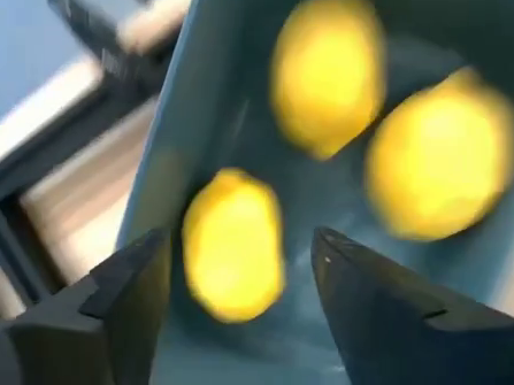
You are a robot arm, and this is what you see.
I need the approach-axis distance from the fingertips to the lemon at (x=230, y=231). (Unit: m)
0.05

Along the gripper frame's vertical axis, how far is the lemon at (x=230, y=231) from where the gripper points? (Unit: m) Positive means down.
0.02

